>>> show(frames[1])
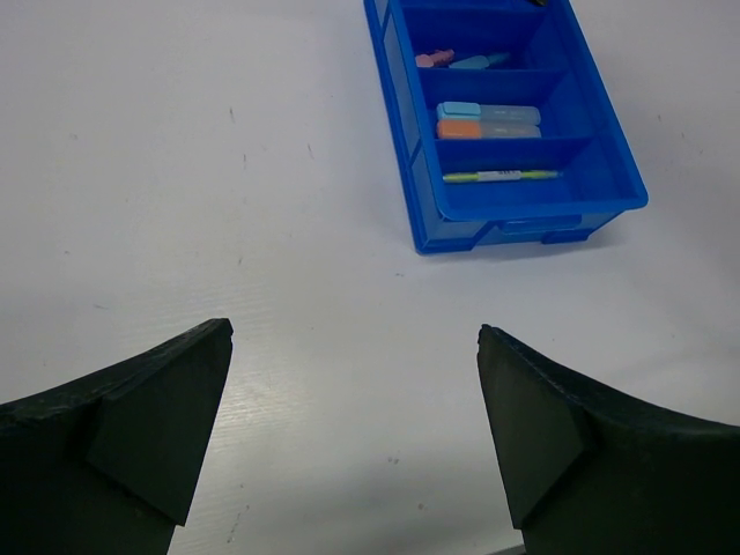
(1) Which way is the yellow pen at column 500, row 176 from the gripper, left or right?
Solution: right
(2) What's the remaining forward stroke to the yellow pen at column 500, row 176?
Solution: 0.291 meters
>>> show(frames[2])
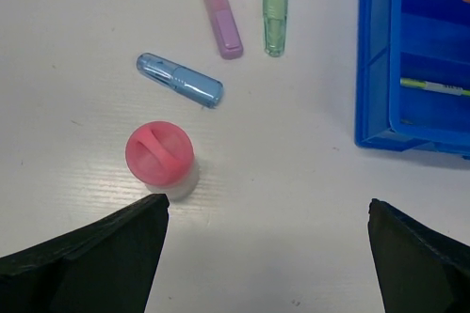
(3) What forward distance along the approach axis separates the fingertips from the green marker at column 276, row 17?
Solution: 0.283 meters
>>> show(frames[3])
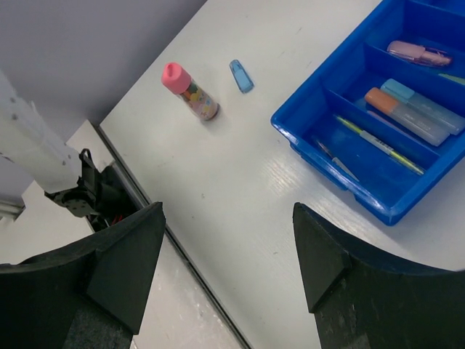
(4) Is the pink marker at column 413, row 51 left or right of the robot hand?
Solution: right
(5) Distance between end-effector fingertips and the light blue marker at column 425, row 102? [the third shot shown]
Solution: 0.351 meters
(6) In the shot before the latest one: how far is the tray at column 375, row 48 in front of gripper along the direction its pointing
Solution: 0.239 meters
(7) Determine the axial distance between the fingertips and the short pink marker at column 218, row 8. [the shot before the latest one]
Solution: 0.275 meters
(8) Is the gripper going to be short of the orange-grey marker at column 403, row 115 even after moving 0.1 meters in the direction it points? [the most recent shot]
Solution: yes
